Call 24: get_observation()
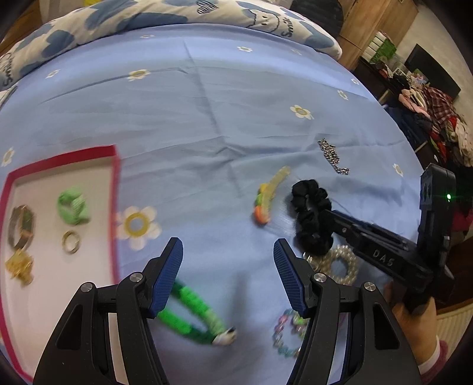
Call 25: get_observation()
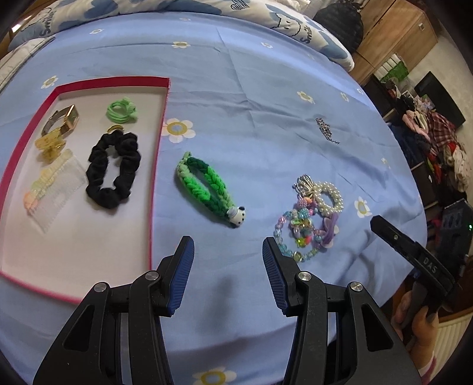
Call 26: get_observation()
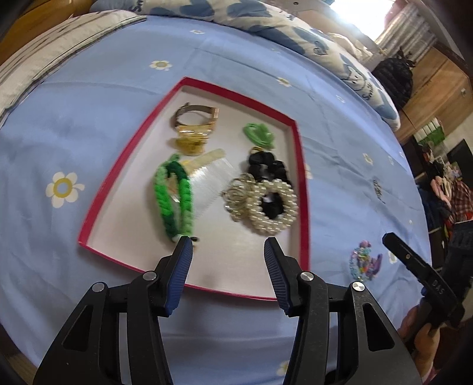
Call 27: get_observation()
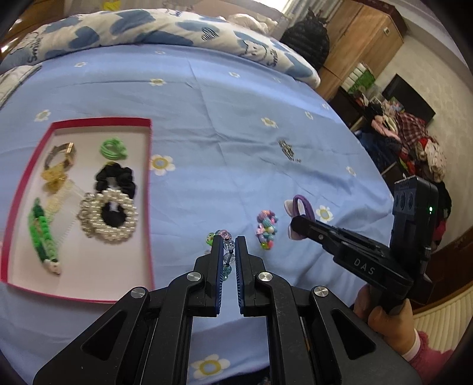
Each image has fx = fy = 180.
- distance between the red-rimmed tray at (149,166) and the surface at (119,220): 9.3 centimeters
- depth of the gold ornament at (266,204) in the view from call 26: 19.6 centimeters
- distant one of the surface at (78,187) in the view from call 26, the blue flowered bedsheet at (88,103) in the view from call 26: The blue flowered bedsheet at (88,103) in the view from call 26
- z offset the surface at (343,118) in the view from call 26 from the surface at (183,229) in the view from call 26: 31.4 centimeters
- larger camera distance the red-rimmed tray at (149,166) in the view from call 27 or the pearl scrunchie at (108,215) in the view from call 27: The red-rimmed tray
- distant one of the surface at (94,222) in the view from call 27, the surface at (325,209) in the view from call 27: The surface at (325,209) in the view from call 27
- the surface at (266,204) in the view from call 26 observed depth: 19.6 centimeters
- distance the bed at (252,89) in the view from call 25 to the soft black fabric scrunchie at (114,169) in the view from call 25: 27.9 centimeters
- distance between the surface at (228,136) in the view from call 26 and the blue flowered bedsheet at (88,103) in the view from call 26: 23.3 centimeters
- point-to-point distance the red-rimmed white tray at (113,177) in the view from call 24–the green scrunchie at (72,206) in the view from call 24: 6.3 centimeters
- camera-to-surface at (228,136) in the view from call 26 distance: 25.5 centimeters
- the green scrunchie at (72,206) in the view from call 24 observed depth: 14.3 centimeters
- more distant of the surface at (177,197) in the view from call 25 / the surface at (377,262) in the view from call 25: The surface at (377,262) in the view from call 25
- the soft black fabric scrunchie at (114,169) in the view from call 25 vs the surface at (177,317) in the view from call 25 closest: The surface at (177,317) in the view from call 25
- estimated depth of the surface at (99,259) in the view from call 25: 12.6 centimeters
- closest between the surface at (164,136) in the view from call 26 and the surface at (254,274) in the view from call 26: The surface at (254,274) in the view from call 26
